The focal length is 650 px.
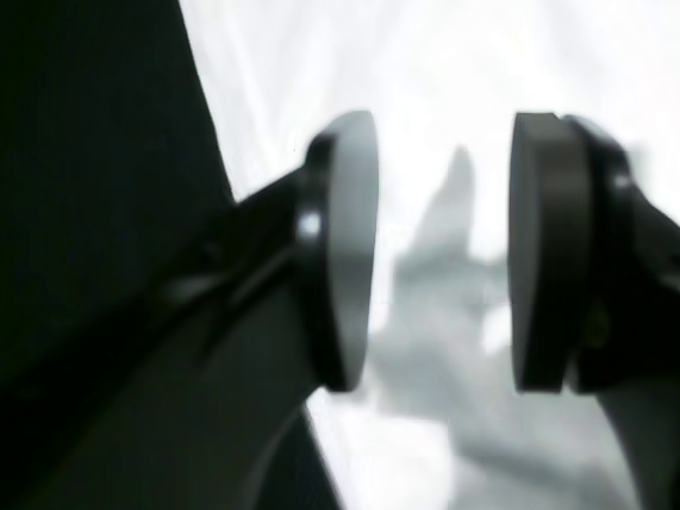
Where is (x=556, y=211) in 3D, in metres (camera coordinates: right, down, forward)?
(0.030, -0.006, 0.086)

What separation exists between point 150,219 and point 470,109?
0.524ft

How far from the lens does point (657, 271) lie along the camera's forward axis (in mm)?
74

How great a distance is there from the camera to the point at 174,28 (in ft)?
0.99

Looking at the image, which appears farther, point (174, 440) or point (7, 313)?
point (7, 313)

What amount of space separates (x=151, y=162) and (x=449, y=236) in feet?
0.51

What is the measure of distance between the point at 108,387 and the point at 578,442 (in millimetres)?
151

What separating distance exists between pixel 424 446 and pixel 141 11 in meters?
0.24

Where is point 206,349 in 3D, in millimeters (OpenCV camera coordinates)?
(-14, 10, 77)

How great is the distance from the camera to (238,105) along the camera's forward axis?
0.27 meters

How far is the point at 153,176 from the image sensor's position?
0.997 ft

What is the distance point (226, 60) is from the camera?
0.28 m

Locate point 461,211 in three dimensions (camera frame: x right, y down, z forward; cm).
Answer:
(4.0, -1.4, 20.8)

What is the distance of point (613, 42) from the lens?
0.587ft

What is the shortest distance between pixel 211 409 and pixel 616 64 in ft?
0.51

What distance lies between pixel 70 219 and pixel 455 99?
0.21m

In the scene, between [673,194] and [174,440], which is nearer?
[174,440]

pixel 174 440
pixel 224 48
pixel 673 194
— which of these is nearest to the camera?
pixel 174 440

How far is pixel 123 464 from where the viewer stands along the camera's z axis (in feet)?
0.21

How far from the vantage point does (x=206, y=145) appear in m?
0.28

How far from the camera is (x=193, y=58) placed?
0.962 ft

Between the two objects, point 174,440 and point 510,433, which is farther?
point 510,433

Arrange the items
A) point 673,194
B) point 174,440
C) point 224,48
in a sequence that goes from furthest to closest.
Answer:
1. point 224,48
2. point 673,194
3. point 174,440
